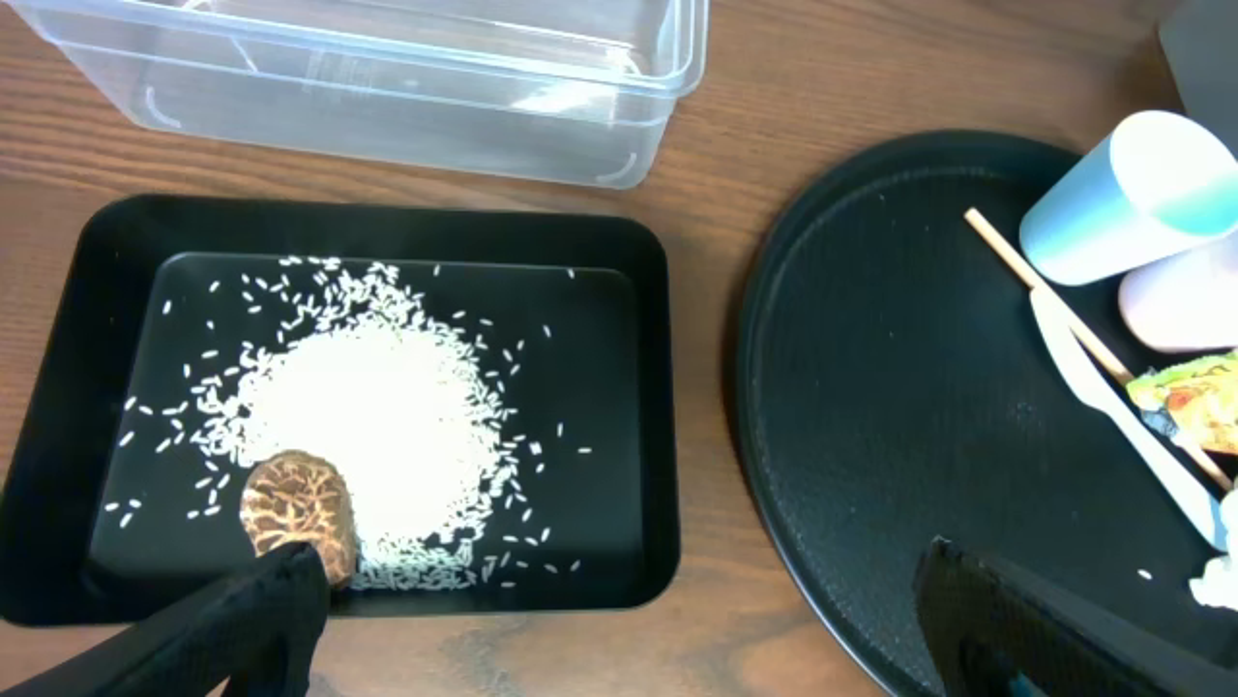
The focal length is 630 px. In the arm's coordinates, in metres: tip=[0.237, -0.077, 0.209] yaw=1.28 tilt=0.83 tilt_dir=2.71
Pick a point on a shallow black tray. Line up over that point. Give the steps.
Shallow black tray: at (917, 432)
Spot straight below the gripper: (547, 580)
Gap right in the image ~ 0.198 m
Gap up in the image ~ 0.078 m
Image right, in the arm's axes = (cos(yaw), sin(yaw)) = (cos(1.28), sin(1.28)) = (0.287, 0.958)
Image up, in the arm's axes = (-sin(yaw), cos(yaw)) = (-0.958, 0.287)
Move = gap right * image right + gap up * image up = 0.198 * (0.287, 0.958) + 0.078 * (-0.958, 0.287) = (-0.018, 0.212) m
Target = tip + move = (0.237, -0.077) + (-0.018, 0.212) = (0.219, 0.135) m
Length of the move = sqrt((-0.018)**2 + 0.212**2) = 0.213 m
Lined up before the move (within 0.02 m)? 0.213 >= 0.02, so no
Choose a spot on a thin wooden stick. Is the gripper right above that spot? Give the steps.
Thin wooden stick: at (1008, 252)
Spot straight below the gripper: (547, 580)
Gap right in the image ~ 0.272 m
Gap up in the image ~ 0.192 m
Image right, in the arm's axes = (cos(yaw), sin(yaw)) = (cos(1.28), sin(1.28)) = (0.287, 0.958)
Image up, in the arm's axes = (-sin(yaw), cos(yaw)) = (-0.958, 0.287)
Move = gap right * image right + gap up * image up = 0.272 * (0.287, 0.958) + 0.192 * (-0.958, 0.287) = (-0.106, 0.316) m
Target = tip + move = (0.237, -0.077) + (-0.106, 0.316) = (0.131, 0.239) m
Length of the move = sqrt((-0.106)**2 + 0.316**2) = 0.333 m
Lined up (within 0.02 m)? 0.333 >= 0.02, so no
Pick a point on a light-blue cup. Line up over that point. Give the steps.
Light-blue cup: at (1167, 181)
Spot straight below the gripper: (547, 580)
Gap right in the image ~ 0.330 m
Gap up in the image ~ 0.213 m
Image right, in the arm's axes = (cos(yaw), sin(yaw)) = (cos(1.28), sin(1.28)) = (0.287, 0.958)
Image up, in the arm's axes = (-sin(yaw), cos(yaw)) = (-0.958, 0.287)
Move = gap right * image right + gap up * image up = 0.330 * (0.287, 0.958) + 0.213 * (-0.958, 0.287) = (-0.109, 0.377) m
Target = tip + move = (0.237, -0.077) + (-0.109, 0.377) = (0.128, 0.300) m
Length of the move = sqrt((-0.109)**2 + 0.377**2) = 0.392 m
Lined up before the move (within 0.02 m)? 0.392 >= 0.02, so no
